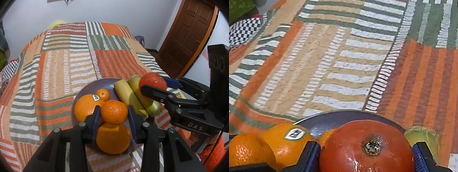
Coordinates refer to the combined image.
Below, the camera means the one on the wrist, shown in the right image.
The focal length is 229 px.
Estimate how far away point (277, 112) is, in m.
0.303
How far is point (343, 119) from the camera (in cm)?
25.7
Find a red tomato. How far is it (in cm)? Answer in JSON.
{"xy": [367, 167], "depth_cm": 9.5}
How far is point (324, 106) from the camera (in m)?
0.294
